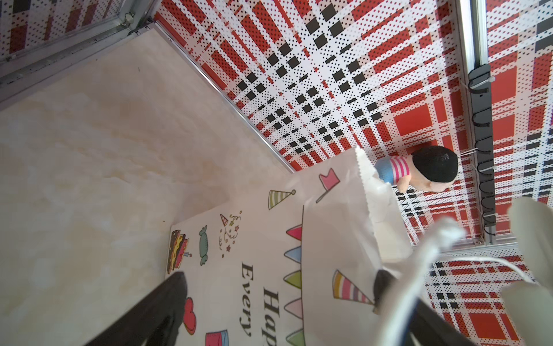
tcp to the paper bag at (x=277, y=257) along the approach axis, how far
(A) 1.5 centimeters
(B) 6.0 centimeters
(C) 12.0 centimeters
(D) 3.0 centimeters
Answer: D
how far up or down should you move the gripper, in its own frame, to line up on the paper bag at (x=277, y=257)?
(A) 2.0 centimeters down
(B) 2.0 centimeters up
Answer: A
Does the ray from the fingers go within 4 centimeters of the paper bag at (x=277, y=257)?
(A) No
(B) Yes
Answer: B
